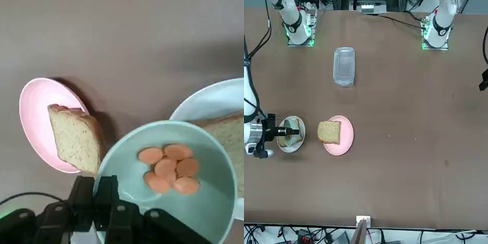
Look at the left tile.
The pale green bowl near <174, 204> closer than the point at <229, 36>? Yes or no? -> Yes.
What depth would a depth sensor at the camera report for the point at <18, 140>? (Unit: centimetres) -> 51.4 cm.
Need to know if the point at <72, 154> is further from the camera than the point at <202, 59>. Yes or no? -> Yes.
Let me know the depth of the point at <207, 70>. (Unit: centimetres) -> 24.0 cm.
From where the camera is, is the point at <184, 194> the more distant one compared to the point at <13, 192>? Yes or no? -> No.
